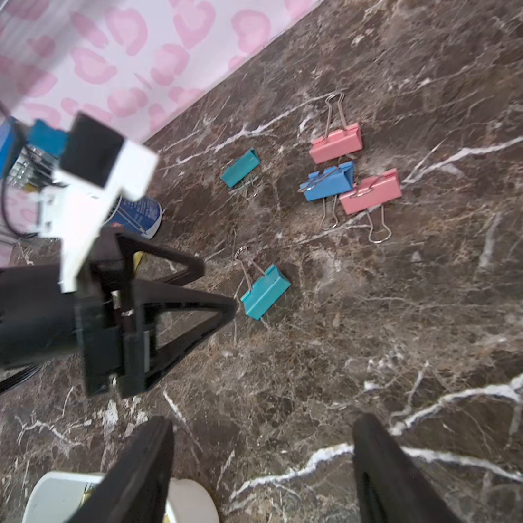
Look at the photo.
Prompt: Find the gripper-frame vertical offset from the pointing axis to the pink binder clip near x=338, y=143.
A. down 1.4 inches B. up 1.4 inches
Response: B

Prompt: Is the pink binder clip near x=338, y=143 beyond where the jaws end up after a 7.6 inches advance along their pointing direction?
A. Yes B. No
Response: A

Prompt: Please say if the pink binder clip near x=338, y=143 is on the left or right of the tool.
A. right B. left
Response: A

